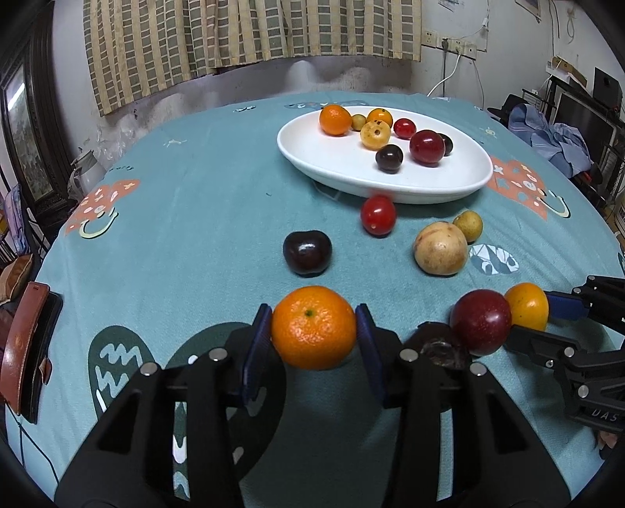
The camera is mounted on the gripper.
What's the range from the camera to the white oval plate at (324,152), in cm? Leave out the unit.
27.2
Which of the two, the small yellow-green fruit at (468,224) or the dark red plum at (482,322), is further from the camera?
small yellow-green fruit
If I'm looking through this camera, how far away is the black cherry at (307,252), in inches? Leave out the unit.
5.9
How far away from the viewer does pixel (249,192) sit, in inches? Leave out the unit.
9.0
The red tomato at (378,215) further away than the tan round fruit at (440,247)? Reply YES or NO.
YES
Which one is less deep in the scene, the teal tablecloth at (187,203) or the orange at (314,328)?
orange
